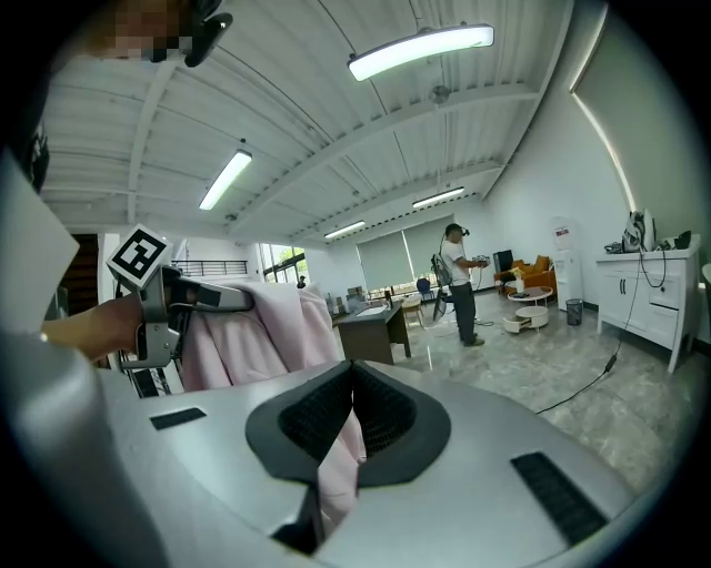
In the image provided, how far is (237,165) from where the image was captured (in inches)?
53.30

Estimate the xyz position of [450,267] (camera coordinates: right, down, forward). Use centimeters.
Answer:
(117.4, -17.4, 190.4)

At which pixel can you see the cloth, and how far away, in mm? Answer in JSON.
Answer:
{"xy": [251, 334], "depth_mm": 198}

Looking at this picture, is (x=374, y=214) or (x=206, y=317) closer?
(x=206, y=317)

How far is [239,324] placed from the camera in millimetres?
192

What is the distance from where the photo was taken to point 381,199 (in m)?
3.49

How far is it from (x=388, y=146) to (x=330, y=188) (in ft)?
4.11

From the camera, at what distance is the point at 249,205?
8.405ft

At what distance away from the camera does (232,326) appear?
186 millimetres

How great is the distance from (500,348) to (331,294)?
15.116ft

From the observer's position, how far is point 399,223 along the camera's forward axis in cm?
474.1

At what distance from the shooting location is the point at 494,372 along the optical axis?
45.30 inches

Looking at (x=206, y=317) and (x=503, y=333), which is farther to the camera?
(x=503, y=333)

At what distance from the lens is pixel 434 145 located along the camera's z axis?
2068 mm

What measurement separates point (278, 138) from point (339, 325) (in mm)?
2208

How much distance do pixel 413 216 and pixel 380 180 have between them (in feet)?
6.87

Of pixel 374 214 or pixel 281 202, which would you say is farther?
pixel 374 214

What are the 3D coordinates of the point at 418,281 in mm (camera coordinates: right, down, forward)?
(1826, -22, 4688)
